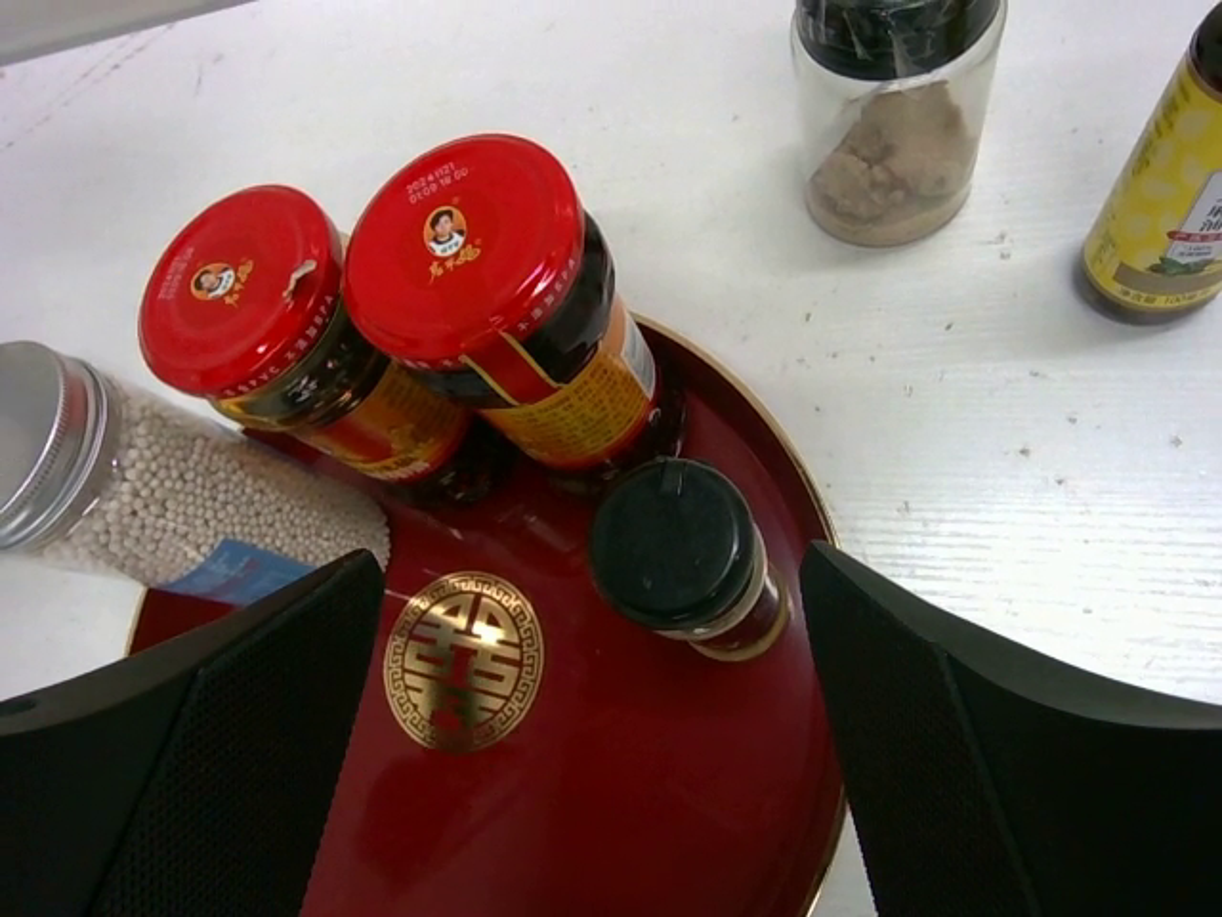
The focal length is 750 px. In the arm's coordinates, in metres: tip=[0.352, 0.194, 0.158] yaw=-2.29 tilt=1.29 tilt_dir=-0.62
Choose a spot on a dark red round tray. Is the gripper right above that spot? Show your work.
Dark red round tray: at (554, 759)
Going straight down, the gripper lands at: (632, 592)
Gap right in the picture: about -0.065 m
Gap up in the picture: about -0.033 m
Picture right, in the arm's axes = (cos(yaw), sin(yaw)) = (cos(-2.29), sin(-2.29)) = (-0.659, -0.752)
Picture up, in the arm's axes = (-sin(yaw), cos(yaw)) = (0.752, -0.659)
Move = gap right * picture right + gap up * picture up = -0.065 * (-0.659, -0.752) + (-0.033) * (0.752, -0.659) = (0.018, 0.071) m
New position = tip + move = (0.352, 0.194) + (0.018, 0.071) = (0.370, 0.265) m
Distance to move = sqrt(0.018^2 + 0.071^2) = 0.073 m
Lined up (within 0.02 m)? 0.073 >= 0.02, so no
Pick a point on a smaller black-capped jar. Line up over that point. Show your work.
Smaller black-capped jar: at (676, 545)
Going straight down, the gripper lands at: (632, 592)
Gap right in the picture: about 0.011 m
Gap up in the picture: about 0.010 m
Picture right, in the arm's axes = (cos(yaw), sin(yaw)) = (cos(-2.29), sin(-2.29)) = (-0.659, -0.752)
Picture up, in the arm's axes = (-sin(yaw), cos(yaw)) = (0.752, -0.659)
Move = gap right * picture right + gap up * picture up = 0.011 * (-0.659, -0.752) + 0.010 * (0.752, -0.659) = (0.000, -0.015) m
New position = tip + move = (0.352, 0.194) + (0.000, -0.015) = (0.352, 0.179) m
Distance to move = sqrt(0.000^2 + (-0.015)^2) = 0.015 m
Lined up before moving (within 0.02 m)? 0.015 < 0.02, so yes
